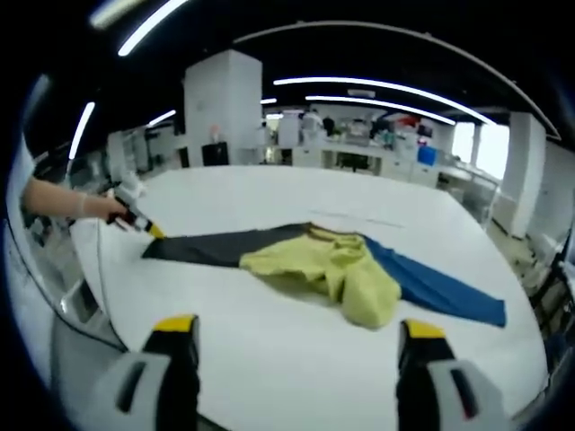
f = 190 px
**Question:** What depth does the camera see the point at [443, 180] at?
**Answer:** 2.28 metres

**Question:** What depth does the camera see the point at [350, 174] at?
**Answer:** 1.02 metres

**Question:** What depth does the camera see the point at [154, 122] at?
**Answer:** 3.75 metres

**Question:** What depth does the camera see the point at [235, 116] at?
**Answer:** 2.30 metres

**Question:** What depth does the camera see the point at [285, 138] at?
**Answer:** 2.30 metres

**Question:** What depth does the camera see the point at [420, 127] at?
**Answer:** 3.67 metres

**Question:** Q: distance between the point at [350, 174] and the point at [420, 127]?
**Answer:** 4.73 metres

